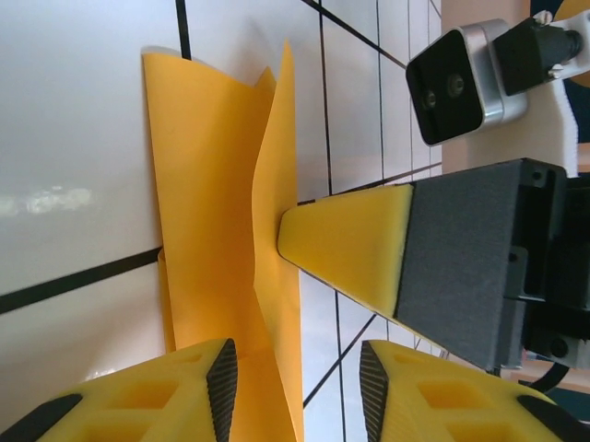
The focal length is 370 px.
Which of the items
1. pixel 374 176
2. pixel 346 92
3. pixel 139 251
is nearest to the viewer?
pixel 139 251

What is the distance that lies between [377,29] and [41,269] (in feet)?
0.893

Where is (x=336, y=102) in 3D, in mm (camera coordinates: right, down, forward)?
(25, -69, 210)

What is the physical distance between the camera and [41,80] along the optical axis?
0.256 feet

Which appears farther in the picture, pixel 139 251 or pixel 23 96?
pixel 139 251

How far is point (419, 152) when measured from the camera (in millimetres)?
405

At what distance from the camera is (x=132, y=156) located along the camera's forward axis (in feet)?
0.320

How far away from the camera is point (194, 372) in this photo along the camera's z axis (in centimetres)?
7.1

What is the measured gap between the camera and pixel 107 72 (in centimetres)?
9.1

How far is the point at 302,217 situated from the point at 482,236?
2.02 inches

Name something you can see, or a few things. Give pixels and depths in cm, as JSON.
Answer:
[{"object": "paper plane", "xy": [212, 184], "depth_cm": 12.2}]

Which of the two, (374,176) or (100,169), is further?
(374,176)

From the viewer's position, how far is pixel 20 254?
76mm

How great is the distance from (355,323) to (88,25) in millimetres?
218

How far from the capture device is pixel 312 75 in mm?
183

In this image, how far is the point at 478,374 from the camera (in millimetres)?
70

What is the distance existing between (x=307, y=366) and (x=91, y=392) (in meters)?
0.140

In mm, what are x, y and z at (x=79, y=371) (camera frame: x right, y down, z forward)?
(-51, 36, 87)
